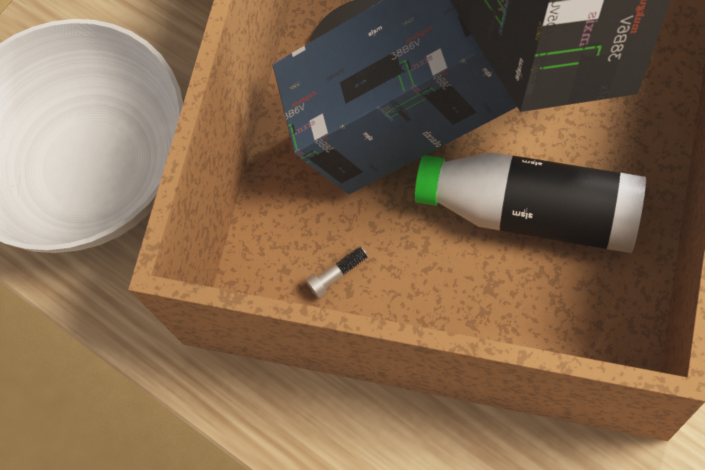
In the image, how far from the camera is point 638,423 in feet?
2.10

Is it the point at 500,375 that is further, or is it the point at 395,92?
the point at 395,92

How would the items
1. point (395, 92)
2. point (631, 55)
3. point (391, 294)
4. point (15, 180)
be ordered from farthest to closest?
point (15, 180), point (391, 294), point (395, 92), point (631, 55)

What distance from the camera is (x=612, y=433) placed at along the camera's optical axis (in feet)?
2.21

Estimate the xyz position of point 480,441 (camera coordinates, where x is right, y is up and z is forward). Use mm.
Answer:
(76, -123, 680)

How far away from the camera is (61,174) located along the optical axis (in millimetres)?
764

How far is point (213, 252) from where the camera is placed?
28.09 inches

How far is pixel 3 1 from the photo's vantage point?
186.0cm

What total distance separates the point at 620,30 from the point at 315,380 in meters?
0.28

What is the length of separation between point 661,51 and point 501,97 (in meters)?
0.14

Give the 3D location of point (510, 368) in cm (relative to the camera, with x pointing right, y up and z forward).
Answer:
(8.0, -6.8, 58.2)

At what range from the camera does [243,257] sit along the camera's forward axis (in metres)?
0.73

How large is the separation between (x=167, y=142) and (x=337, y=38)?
0.462 feet

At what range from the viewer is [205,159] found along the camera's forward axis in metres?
0.67

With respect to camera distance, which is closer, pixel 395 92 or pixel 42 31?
pixel 395 92

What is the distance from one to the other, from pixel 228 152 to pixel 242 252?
0.220 feet

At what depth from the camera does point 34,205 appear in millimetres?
754
